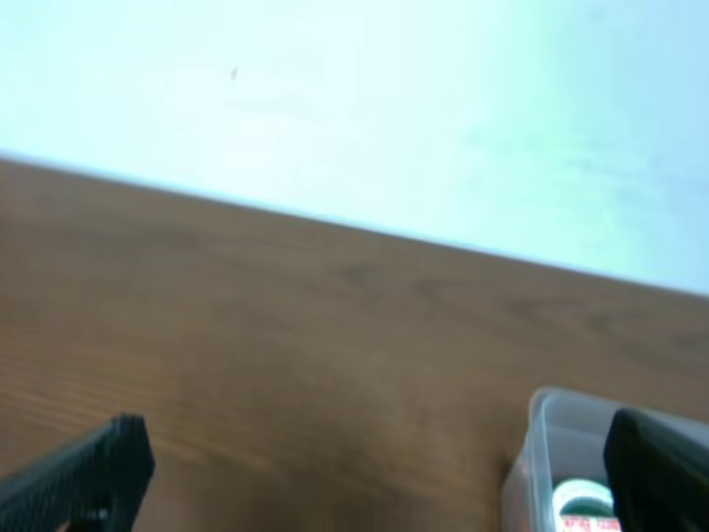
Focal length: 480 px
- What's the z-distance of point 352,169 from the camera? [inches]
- It's 22.2 inches away.
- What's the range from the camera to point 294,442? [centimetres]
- 37.0 centimetres.
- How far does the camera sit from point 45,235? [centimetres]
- That's 52.2 centimetres.
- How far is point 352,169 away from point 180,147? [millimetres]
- Approximately 210 millimetres.
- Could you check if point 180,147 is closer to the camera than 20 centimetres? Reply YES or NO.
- NO
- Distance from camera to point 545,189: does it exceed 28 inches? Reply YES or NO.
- NO
